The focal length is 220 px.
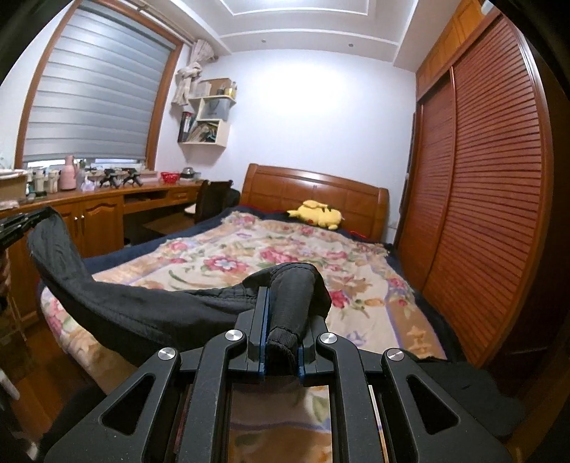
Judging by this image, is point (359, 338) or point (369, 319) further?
point (369, 319)

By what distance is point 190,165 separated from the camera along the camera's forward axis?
8.107 feet

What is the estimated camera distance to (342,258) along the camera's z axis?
136.1 centimetres

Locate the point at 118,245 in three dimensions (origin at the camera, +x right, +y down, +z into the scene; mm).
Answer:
(-1182, 65, 1313)

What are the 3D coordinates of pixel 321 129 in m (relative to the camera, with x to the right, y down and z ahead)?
(0.438, -1.084, 2.023)

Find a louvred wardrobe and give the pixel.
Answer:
[481, 214]

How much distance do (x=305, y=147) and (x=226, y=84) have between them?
121.5 cm

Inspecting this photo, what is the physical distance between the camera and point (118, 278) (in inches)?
26.57

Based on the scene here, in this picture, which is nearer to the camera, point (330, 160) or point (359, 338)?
point (359, 338)

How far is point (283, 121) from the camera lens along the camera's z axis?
209.5cm

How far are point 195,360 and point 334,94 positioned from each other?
2.464 m

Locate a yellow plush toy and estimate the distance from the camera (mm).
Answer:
(317, 214), 1886 mm

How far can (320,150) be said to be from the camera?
6.790 feet

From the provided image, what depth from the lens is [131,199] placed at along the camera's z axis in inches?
55.77

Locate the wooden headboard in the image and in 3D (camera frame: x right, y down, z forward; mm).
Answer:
(314, 192), at (348, -421, 2082)

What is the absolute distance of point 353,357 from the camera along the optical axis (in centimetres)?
6.4

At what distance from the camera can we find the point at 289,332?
8.0cm

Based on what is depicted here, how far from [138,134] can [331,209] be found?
79.26 inches

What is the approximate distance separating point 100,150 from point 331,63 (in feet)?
8.069

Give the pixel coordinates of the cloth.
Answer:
[143,313]

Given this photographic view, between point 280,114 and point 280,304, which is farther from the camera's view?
point 280,114
